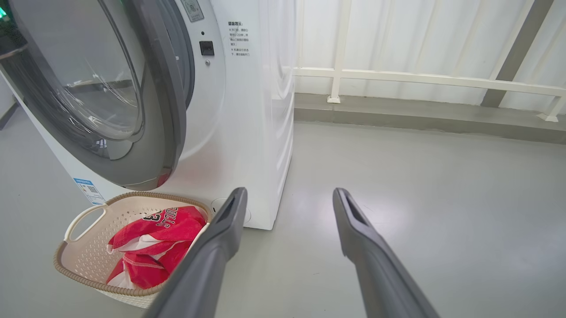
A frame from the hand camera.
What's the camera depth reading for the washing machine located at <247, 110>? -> About 42.7 centimeters.
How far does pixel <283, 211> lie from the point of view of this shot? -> About 76.3 centimeters.
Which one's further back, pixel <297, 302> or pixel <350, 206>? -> Pixel <297, 302>.
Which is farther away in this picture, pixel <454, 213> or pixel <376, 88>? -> Pixel <376, 88>.
